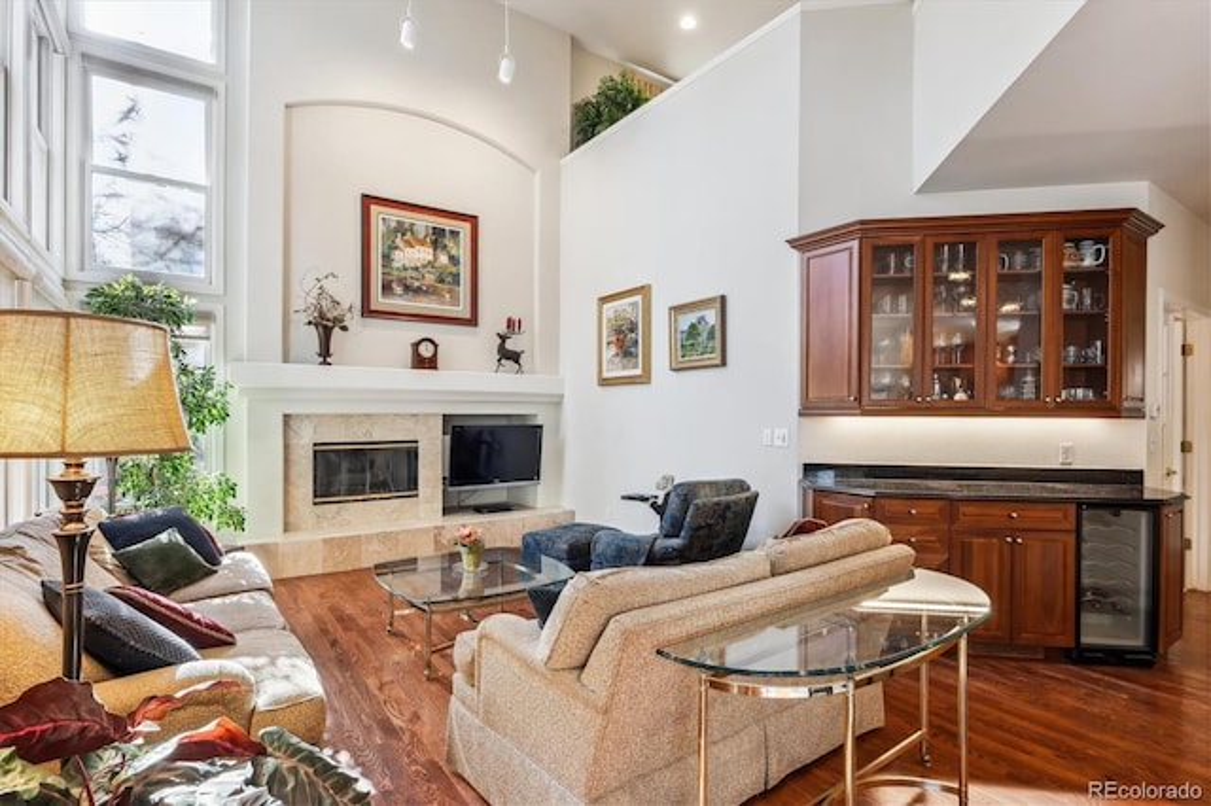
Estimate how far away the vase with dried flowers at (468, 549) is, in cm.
376.8
